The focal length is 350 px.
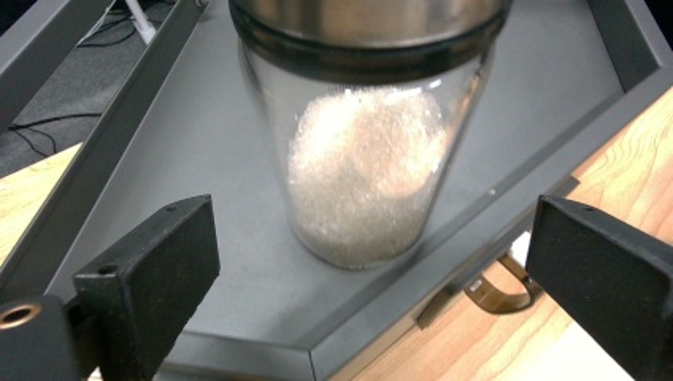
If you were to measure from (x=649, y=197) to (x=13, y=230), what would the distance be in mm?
515

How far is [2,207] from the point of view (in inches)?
11.94

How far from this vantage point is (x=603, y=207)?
0.259m

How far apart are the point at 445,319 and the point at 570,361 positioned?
75mm

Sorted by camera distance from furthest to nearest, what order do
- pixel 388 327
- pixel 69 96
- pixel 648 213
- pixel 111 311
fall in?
pixel 69 96
pixel 648 213
pixel 388 327
pixel 111 311

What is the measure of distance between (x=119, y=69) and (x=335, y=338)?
5.847ft

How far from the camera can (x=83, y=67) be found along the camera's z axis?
59.48 inches

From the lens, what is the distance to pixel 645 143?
0.958 feet

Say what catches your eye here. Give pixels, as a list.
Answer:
- glass jar [365, 159]

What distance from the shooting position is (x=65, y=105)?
1.375m

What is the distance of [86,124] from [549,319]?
1583mm

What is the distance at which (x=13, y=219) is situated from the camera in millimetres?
295

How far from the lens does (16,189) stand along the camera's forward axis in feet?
1.037

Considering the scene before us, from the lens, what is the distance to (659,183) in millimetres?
270

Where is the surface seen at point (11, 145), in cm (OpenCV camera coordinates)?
(-119.7, -16.8, 126.1)

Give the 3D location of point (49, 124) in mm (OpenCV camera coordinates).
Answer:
(-1105, -256, 1317)

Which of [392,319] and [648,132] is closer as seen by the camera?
[392,319]

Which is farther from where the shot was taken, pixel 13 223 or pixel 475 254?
pixel 13 223
